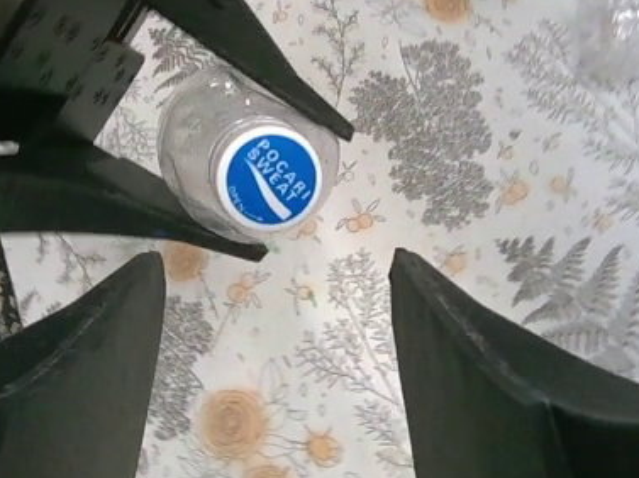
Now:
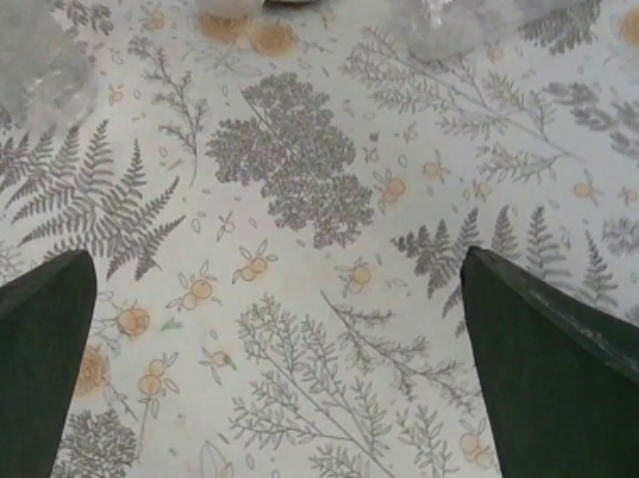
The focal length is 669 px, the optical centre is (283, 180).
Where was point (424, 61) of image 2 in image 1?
[591, 74]
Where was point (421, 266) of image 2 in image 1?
[515, 274]
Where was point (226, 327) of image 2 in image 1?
[318, 267]
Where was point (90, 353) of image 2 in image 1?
[193, 247]
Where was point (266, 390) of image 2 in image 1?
[337, 335]
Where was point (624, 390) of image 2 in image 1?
on the gripper
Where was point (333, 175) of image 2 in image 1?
[461, 159]
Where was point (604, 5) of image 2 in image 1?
out of view
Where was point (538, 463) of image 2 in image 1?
on the gripper
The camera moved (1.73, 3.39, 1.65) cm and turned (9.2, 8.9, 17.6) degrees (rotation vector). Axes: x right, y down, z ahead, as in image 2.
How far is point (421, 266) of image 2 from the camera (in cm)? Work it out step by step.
Same point in image 1: (515, 274)
Lens distortion: small
Corrected for the turn = (515, 274) rotated by (-9.2, -8.9, -17.6) degrees = (443, 320)
Disparity in y = 320 - 266 = 54 px
Pixels from centre = 320 - 180 = 140 px
Depth = (focal length * move down - pixels from centre * move ahead) / disparity = (669 * 3.39 - 140 * 1.65) / 54 = (2267.91 - 231) / 54 = 2036.91 / 54 = 37.7 cm
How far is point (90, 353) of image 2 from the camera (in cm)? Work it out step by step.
Same point in image 1: (193, 247)
Lens distortion: small
Corrected for the turn = (193, 247) rotated by (-9.2, -8.9, -17.6) degrees = (124, 403)
Disparity in y = 403 - 353 = 50 px
Pixels from centre = 403 - 180 = 223 px
Depth = (focal length * move down - pixels from centre * move ahead) / disparity = (669 * 3.39 - 223 * 1.65) / 50 = (2267.91 - 367.95) / 50 = 1899.96 / 50 = 38.0 cm
